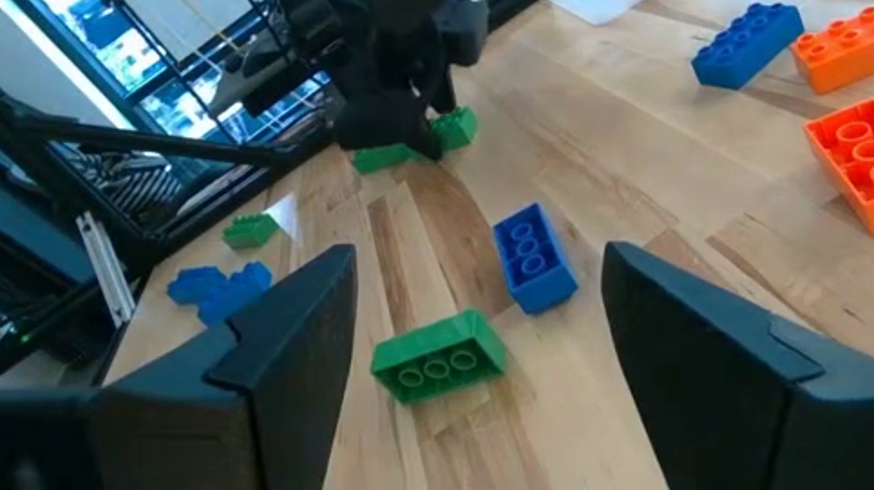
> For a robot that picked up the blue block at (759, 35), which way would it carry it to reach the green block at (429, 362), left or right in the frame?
Left
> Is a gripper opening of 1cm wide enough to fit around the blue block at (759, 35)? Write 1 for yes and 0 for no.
0
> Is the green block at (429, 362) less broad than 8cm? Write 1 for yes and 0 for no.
1
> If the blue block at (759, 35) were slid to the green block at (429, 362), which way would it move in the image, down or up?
Down
